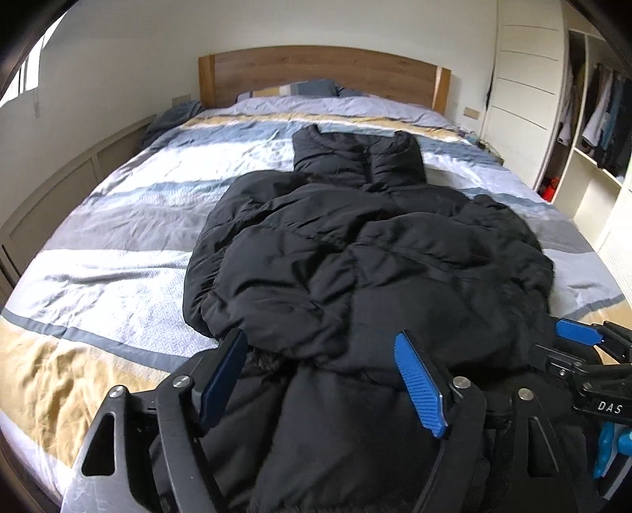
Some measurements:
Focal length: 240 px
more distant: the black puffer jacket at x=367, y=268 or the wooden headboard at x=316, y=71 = wooden headboard
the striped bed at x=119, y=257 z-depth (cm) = 30.1
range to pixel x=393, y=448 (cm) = 11.2
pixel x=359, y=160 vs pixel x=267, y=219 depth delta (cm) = 21.1
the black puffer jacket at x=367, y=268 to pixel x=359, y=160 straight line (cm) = 33.6
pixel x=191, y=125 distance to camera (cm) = 99.8
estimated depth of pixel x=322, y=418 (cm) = 13.1
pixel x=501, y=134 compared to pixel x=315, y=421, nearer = pixel x=315, y=421
